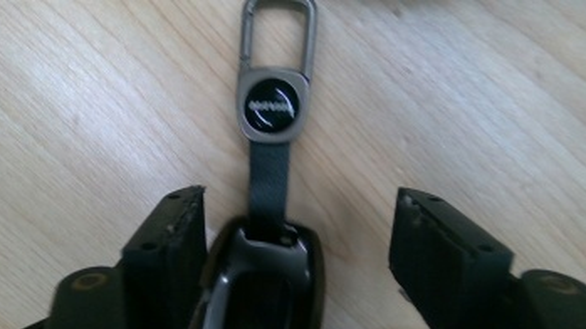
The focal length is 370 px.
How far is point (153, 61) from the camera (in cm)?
11.1
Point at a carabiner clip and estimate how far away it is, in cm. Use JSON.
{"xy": [274, 88], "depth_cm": 10.1}
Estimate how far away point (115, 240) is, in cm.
12.3
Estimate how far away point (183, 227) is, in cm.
7.9
